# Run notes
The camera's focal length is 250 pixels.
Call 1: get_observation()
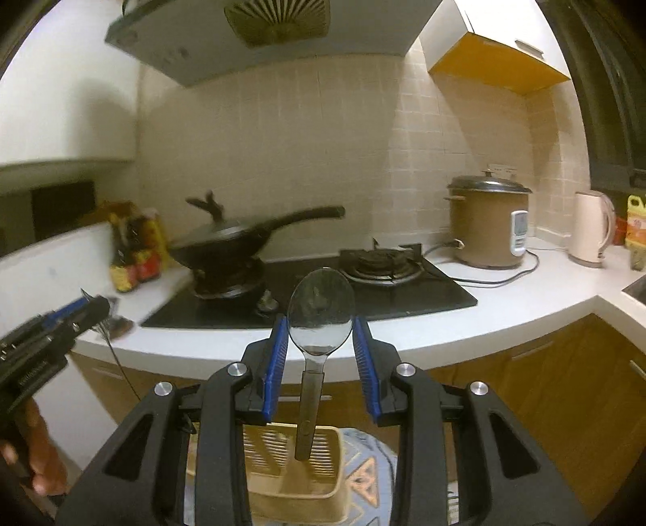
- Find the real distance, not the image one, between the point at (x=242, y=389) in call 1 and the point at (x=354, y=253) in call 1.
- Roughly 58.7 centimeters
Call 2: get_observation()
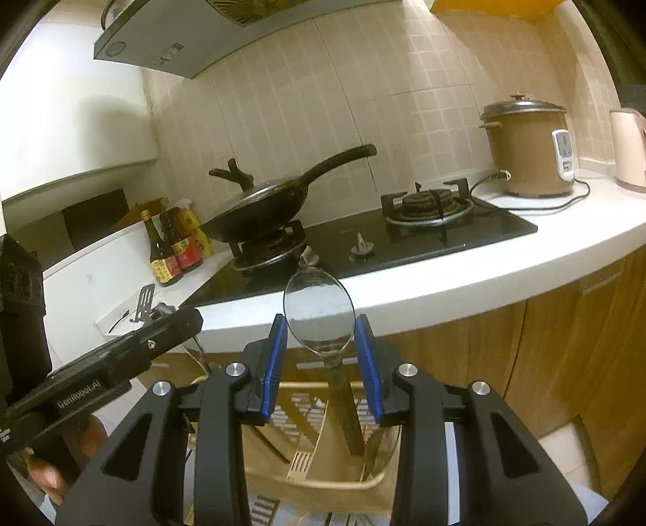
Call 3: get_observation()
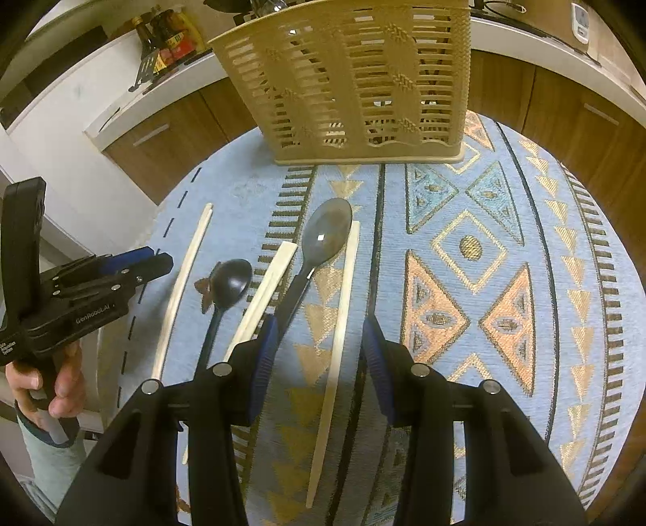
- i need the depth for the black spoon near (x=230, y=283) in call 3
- Roughly 17.9 centimeters
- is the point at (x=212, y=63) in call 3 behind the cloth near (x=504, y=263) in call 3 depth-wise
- Yes
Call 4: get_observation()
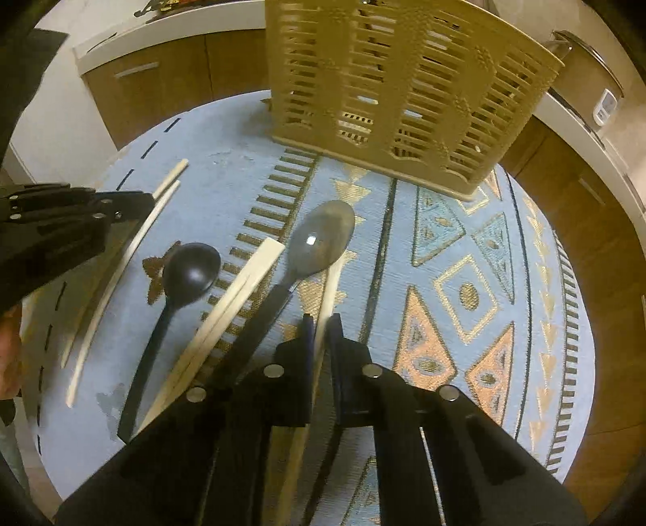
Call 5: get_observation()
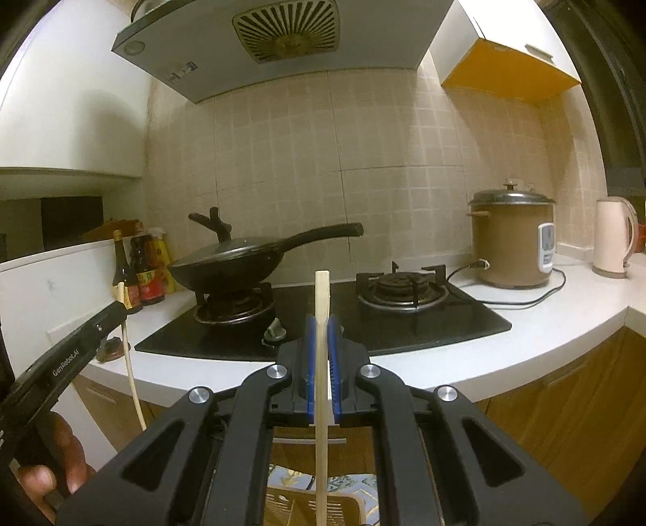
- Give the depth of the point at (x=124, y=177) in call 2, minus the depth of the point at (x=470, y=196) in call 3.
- 65.3 centimeters
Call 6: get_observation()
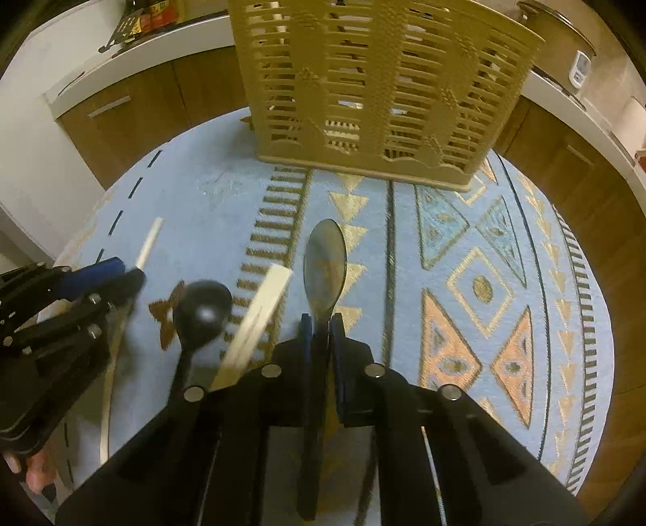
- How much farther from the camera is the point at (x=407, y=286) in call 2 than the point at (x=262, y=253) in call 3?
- 11.4 centimeters
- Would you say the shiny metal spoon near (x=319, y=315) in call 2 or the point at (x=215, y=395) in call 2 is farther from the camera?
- The shiny metal spoon near (x=319, y=315) in call 2
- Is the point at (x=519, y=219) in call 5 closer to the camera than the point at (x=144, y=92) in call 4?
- No
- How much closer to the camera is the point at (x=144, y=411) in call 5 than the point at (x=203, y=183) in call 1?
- 51.0 centimeters
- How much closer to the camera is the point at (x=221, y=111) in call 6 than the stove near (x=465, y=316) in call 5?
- 5.9 centimeters
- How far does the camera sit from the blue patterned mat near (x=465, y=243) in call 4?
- Roughly 16.0 centimeters
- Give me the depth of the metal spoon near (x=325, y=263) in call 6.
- Roughly 14.0 centimeters
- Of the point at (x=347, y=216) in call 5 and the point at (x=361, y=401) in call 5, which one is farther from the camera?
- The point at (x=347, y=216) in call 5
